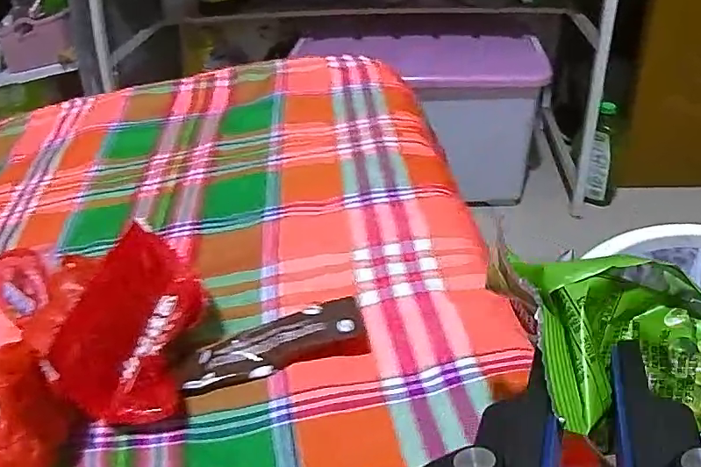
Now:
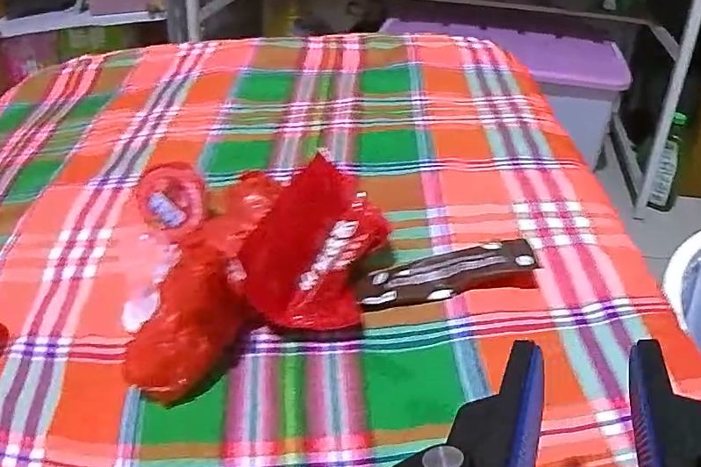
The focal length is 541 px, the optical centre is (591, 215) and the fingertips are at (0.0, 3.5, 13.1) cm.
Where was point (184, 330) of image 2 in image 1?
[16, 435]
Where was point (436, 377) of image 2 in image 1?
out of view
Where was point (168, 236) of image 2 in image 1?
[18, 327]
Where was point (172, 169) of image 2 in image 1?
[15, 258]
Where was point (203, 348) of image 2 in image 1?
[37, 450]
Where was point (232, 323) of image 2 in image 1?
[61, 421]
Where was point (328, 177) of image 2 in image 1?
[147, 250]
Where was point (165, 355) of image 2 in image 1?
[4, 461]
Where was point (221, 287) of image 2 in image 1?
[43, 387]
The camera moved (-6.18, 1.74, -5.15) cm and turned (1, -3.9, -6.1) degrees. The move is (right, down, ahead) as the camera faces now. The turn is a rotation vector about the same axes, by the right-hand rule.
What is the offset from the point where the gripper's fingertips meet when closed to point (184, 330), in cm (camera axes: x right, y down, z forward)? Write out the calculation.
Match in image 1: (16, 435)
Lens distortion: too large to triangulate
Estimated depth ~ 16.7 cm
Right of the camera ~ -16.2 cm
Down from the camera ~ 4.6 cm
From the fingertips = (right, down, depth) - fingertips = (-16.2, 4.6, 16.7) - (0.0, 3.5, 13.1) = (-16.2, 1.1, 3.6) cm
Would closing now pinch that exact spot? no
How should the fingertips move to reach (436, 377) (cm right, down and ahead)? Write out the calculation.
Match in image 1: out of view, so can't triangulate
Estimated depth ~ 22.0 cm
Right of the camera ~ -6.7 cm
Down from the camera ~ 7.0 cm
From the fingertips = (right, down, depth) - fingertips = (-6.7, 7.0, 22.0) - (0.0, 3.5, 13.1) = (-6.7, 3.5, 8.9) cm
Would closing now pinch that exact spot? no
